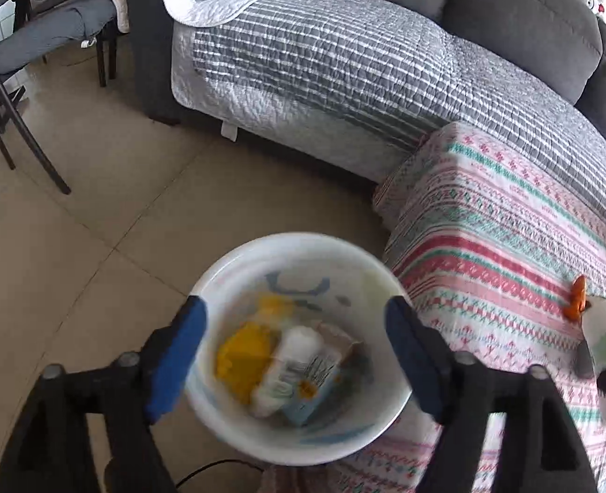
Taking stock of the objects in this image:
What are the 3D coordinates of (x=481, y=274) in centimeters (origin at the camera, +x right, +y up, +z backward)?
(16.9, -3.0, -23.6)

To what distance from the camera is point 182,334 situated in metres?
0.087

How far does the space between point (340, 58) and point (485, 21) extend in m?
0.609

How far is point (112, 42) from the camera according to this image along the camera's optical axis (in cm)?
71.1

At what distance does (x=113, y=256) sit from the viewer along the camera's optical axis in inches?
20.32

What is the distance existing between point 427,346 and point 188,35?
0.629 meters

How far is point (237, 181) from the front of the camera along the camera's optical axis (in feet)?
2.157

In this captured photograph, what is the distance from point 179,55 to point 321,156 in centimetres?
38.9

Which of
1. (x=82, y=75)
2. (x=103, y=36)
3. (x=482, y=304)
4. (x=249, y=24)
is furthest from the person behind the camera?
(x=82, y=75)

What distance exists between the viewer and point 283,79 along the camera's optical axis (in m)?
0.461

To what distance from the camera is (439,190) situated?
1.006 ft

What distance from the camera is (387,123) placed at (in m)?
0.450

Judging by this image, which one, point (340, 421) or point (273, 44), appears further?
point (273, 44)

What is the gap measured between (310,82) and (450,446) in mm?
519

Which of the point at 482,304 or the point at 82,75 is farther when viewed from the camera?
the point at 82,75

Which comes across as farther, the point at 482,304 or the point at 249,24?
the point at 249,24

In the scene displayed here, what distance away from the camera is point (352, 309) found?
30.1cm

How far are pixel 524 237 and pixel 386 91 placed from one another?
0.305m

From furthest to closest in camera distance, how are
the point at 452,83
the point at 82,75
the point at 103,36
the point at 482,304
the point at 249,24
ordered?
the point at 82,75, the point at 103,36, the point at 249,24, the point at 452,83, the point at 482,304

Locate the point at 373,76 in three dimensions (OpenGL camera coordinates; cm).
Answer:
(11.6, 27.0, -39.7)

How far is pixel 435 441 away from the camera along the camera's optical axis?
157mm

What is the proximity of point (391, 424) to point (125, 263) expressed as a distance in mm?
554

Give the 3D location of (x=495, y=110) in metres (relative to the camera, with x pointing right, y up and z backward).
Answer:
(0.324, 0.219, -0.364)
